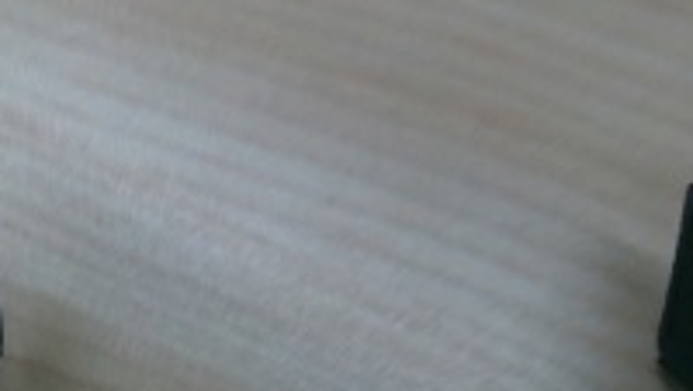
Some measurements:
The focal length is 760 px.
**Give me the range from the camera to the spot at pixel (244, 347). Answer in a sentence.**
The distance from the camera to the spot at pixel (244, 347) is 10.4 centimetres.

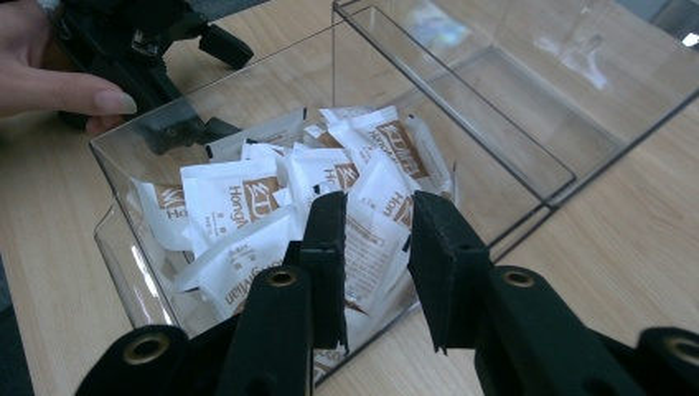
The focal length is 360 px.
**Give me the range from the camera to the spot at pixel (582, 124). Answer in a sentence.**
The distance from the camera to the spot at pixel (582, 124) is 30.2 centimetres.

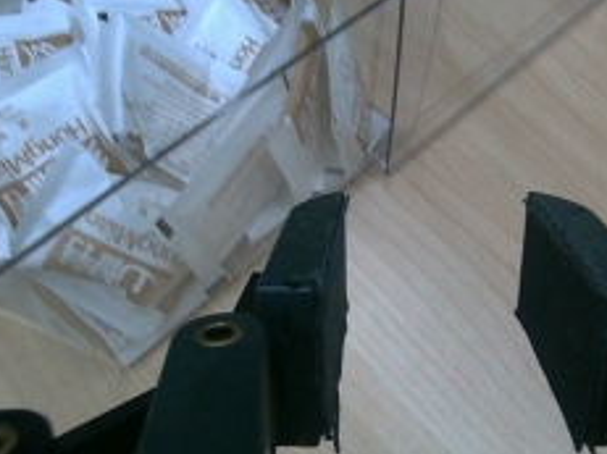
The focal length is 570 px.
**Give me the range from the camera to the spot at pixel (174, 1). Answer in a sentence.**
The distance from the camera to the spot at pixel (174, 1) is 23.9 centimetres.

